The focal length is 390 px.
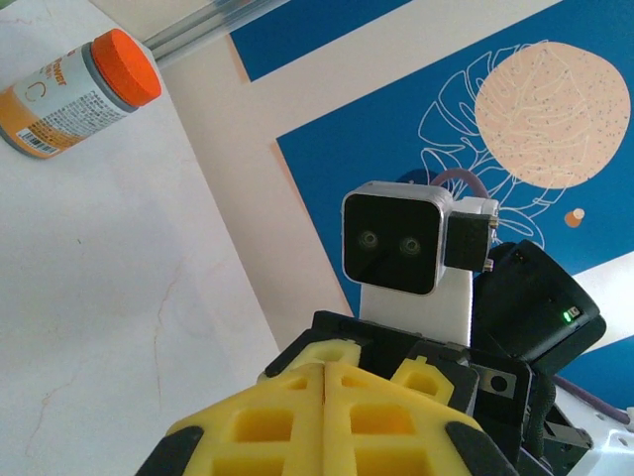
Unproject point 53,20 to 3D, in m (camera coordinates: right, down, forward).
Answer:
(-0.280, -0.230, 0.409)

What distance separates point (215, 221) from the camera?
60.6cm

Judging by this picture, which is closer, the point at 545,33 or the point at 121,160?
the point at 121,160

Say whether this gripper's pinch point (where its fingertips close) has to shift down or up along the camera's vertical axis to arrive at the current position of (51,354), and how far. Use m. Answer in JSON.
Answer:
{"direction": "down", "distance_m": 0.039}

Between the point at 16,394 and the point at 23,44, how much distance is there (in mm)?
306

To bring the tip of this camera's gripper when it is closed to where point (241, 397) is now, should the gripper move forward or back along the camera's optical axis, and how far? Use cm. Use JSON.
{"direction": "back", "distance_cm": 2.0}

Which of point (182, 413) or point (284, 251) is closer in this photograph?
point (182, 413)

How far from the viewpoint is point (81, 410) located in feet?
0.813

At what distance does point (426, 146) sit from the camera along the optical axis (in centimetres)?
66.3

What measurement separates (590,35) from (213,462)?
0.820m

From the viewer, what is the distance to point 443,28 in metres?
0.653

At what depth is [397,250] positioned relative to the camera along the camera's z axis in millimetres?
160

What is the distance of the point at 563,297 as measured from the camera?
204mm

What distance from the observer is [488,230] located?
0.477 ft

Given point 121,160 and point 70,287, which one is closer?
point 70,287

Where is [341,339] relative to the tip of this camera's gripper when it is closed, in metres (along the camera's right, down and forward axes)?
(0.008, 0.008, 0.071)

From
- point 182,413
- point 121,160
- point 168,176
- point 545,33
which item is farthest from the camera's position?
point 545,33

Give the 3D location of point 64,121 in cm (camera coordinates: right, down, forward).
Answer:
(-18.1, -8.3, 27.5)

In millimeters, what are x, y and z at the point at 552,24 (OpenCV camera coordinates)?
(387, -351, 636)

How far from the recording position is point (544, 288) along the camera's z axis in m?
0.208

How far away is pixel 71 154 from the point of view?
0.343m

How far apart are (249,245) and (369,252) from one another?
1.777 ft

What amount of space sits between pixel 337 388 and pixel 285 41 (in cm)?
70.8

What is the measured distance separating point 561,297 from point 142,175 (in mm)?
424

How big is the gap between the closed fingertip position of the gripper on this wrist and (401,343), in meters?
0.080

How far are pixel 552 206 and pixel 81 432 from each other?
697 millimetres

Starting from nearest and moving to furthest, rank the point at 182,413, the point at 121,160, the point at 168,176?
the point at 182,413 < the point at 121,160 < the point at 168,176
